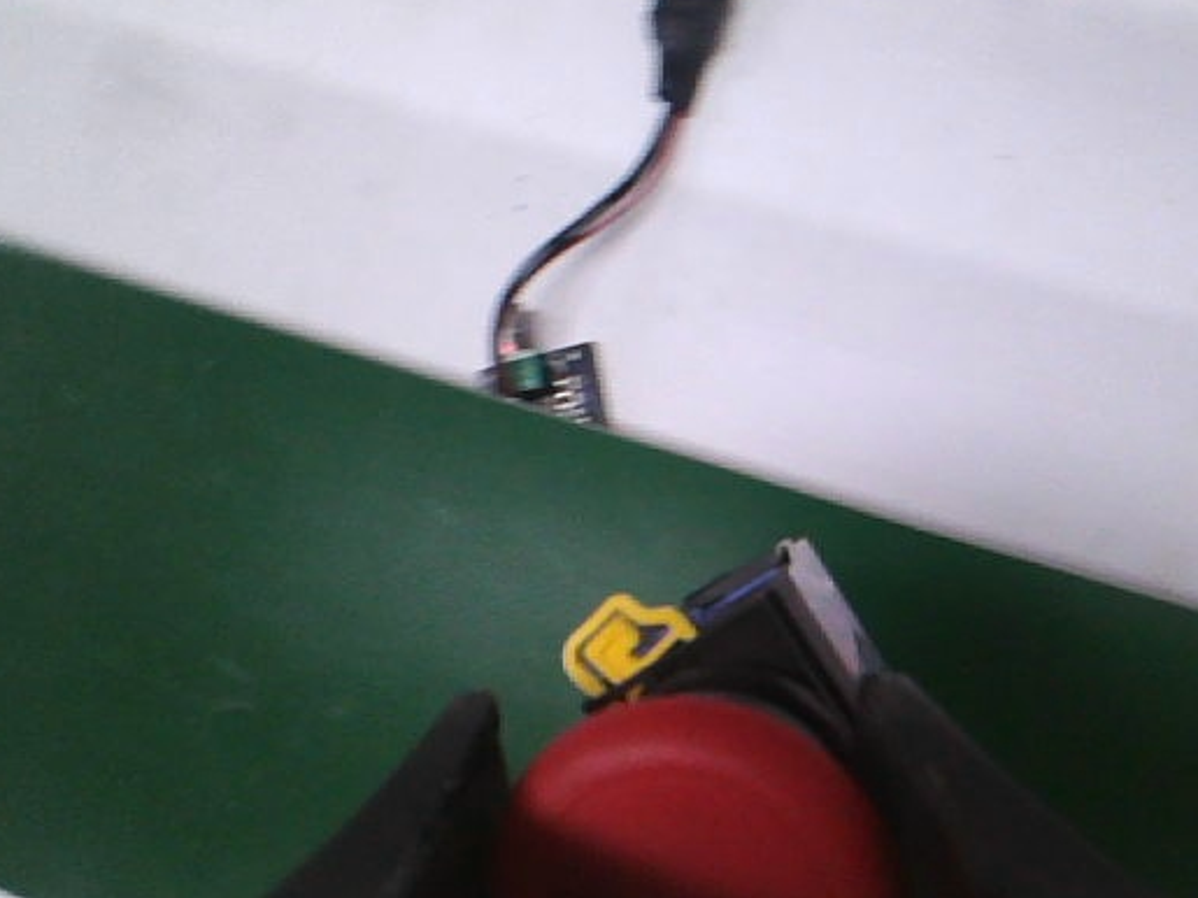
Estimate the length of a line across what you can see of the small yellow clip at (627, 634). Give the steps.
True span ≈ 1.6 cm
Edges: (567, 677), (668, 606)
Span in the image = √((668 − 567)² + (677 − 606)²) = 123 px
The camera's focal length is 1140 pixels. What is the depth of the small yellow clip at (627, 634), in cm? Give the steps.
Depth = focal length × true span ÷ span in the image = 1140 × 1.6 ÷ 123 = 14.8 cm
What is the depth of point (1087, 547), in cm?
29.9
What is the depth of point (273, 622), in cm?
26.4
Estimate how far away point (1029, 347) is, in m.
0.305
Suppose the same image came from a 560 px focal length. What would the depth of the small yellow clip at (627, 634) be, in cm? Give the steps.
Depth = focal length × true span ÷ span in the image = 560 × 1.6 ÷ 123 = 7.3 cm
